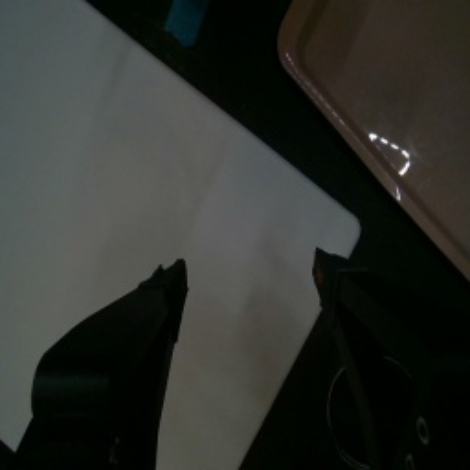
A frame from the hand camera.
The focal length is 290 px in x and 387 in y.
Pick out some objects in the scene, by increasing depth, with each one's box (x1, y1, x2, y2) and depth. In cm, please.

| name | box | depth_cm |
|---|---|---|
| brown plastic tray | [279, 0, 470, 279] | 18.5 |
| white cutting board | [0, 0, 360, 470] | 21.1 |

